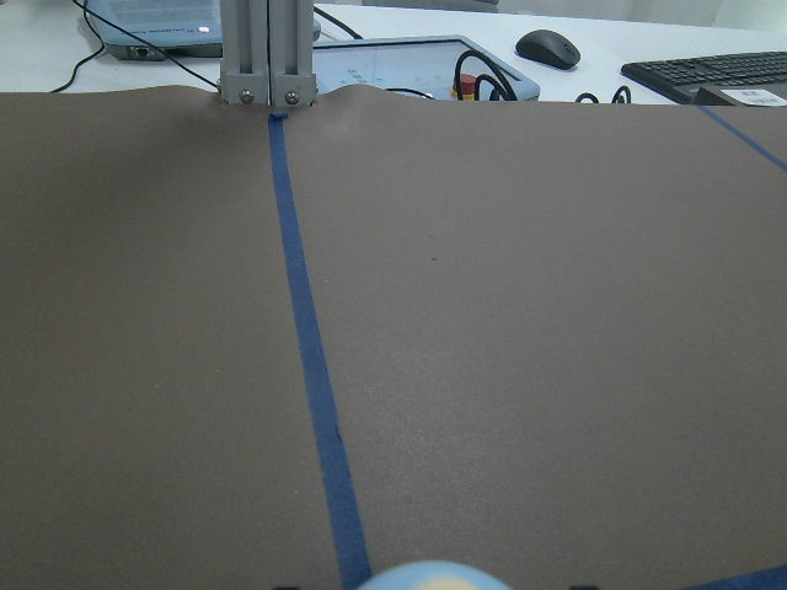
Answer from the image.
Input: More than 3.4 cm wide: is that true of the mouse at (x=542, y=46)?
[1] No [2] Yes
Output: [2]
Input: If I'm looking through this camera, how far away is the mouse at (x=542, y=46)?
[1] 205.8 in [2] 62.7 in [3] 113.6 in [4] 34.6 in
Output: [4]
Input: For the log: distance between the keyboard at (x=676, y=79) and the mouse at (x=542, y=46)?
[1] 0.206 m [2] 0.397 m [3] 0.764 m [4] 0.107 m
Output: [1]
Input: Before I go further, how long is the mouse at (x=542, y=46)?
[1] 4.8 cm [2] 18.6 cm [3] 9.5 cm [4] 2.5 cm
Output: [3]
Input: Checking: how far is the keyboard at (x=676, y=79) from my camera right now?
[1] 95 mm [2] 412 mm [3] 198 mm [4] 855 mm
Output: [4]
